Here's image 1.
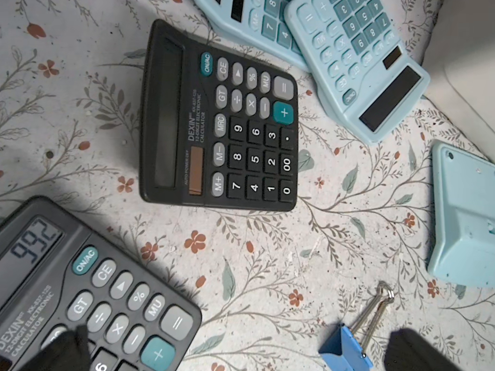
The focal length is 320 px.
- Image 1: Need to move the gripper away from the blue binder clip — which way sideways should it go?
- left
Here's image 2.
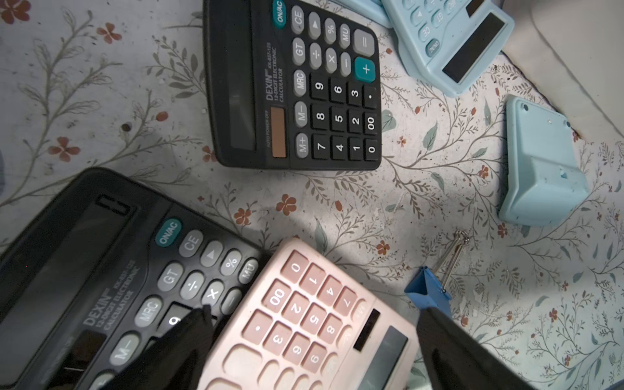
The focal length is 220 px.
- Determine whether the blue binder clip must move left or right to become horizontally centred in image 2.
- left
